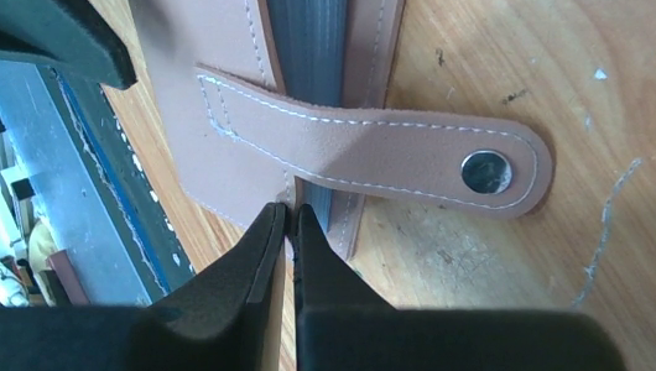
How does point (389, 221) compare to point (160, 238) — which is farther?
point (160, 238)

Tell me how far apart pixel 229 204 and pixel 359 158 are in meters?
0.07

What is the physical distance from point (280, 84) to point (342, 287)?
0.05m

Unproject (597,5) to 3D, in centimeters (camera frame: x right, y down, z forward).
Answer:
(4.4, -2.9, 8.5)

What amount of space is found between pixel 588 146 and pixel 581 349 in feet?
0.24

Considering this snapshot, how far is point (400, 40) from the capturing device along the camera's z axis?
0.394 ft

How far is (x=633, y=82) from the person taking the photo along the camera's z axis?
3.39 inches

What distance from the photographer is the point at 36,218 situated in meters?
0.84

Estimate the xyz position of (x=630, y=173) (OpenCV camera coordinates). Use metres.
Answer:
(0.052, -0.002, 0.093)

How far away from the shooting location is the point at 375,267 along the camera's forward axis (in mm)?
164

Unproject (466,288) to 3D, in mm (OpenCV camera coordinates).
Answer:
(35, 26, 137)

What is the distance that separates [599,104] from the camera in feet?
0.30

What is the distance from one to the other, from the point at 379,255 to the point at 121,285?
15.29 inches

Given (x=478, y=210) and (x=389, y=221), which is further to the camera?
(x=389, y=221)

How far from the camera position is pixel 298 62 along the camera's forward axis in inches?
4.96

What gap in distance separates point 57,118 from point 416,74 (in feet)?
1.33

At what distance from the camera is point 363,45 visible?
0.404 feet

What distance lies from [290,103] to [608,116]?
62 millimetres

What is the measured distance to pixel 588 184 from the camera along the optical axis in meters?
0.10

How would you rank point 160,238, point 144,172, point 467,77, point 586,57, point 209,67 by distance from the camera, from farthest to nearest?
point 160,238 > point 144,172 > point 209,67 > point 467,77 > point 586,57

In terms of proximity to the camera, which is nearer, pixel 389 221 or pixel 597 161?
pixel 597 161

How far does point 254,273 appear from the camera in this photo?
0.09m

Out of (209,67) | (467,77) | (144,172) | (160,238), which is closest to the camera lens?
(467,77)
